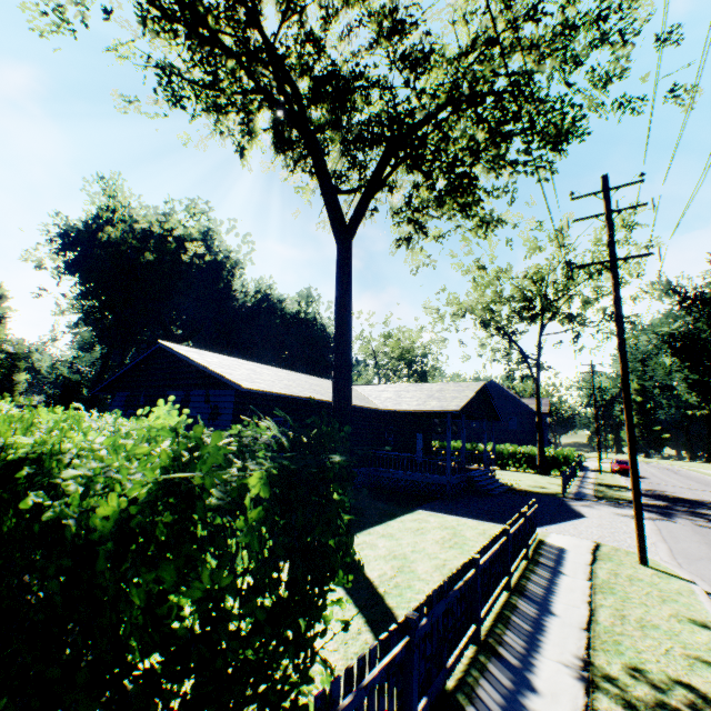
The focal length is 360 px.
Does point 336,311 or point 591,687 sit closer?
point 591,687

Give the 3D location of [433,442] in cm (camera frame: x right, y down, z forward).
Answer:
(914, 1018, 4150)

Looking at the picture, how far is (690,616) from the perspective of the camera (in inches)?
267

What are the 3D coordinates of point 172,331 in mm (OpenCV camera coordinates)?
(-26298, -3437, 51156)

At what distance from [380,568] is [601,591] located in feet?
15.7

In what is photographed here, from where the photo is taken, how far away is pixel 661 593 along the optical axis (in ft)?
25.4

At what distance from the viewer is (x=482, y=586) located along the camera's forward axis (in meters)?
6.27

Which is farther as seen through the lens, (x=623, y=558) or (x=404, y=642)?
(x=623, y=558)

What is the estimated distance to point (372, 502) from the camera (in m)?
16.3

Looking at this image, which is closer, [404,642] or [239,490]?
[239,490]

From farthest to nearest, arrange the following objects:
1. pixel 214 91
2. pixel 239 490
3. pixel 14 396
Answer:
pixel 14 396, pixel 214 91, pixel 239 490

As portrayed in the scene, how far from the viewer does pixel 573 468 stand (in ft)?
102

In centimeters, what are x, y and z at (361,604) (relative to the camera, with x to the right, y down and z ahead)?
(12, 472, 672)

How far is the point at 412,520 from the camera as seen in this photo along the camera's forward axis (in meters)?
13.4

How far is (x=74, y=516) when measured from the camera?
100 inches

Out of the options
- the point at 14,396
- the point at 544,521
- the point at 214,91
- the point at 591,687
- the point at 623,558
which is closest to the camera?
the point at 591,687

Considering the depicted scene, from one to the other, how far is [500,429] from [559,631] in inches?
1834

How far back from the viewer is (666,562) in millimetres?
10078

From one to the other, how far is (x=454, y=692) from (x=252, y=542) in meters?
4.11

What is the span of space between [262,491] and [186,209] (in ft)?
173

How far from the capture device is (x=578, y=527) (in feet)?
44.6

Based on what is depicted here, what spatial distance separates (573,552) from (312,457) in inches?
442

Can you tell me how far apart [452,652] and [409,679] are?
1.61 metres
